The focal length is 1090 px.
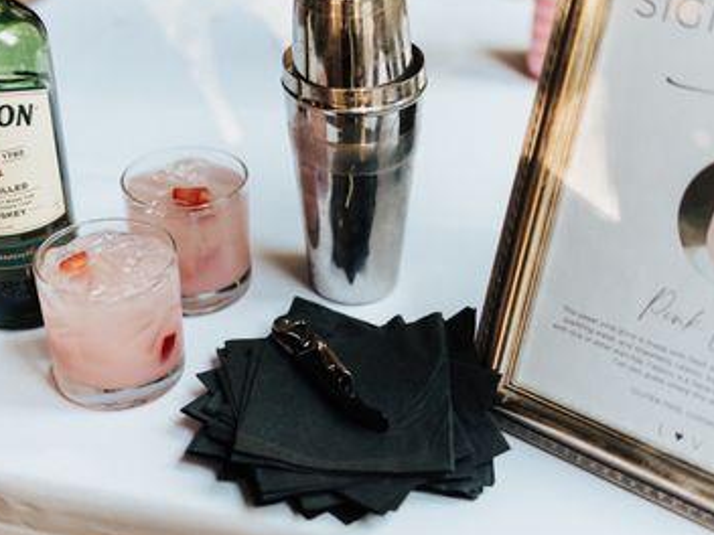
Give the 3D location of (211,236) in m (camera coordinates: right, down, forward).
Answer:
(-0.10, -0.02, 0.74)

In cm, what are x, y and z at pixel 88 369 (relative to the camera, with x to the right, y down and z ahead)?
(-17, 6, 67)

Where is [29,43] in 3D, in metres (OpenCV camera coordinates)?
(-0.20, -0.14, 0.68)

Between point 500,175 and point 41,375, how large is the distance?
411mm

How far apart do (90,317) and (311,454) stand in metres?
0.15

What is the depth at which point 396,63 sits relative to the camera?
68 centimetres

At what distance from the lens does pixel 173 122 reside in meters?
0.98

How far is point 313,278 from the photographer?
2.59ft

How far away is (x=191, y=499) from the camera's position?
635mm

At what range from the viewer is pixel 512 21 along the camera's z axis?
1.14 metres

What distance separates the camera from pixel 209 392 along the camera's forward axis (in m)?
0.69

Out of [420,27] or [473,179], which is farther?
[420,27]

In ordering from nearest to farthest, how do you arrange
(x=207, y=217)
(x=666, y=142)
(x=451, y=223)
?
(x=666, y=142) → (x=207, y=217) → (x=451, y=223)

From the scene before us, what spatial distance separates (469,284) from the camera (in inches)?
31.2

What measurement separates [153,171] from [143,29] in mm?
391

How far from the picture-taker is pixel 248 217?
80cm

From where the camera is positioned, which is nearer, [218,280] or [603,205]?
[603,205]

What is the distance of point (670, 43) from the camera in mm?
579

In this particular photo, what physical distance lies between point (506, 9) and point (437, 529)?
0.71 metres

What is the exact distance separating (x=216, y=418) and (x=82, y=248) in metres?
0.14

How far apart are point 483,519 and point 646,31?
0.29 m

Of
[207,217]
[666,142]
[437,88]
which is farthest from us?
[437,88]

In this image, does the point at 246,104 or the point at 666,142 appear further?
the point at 246,104
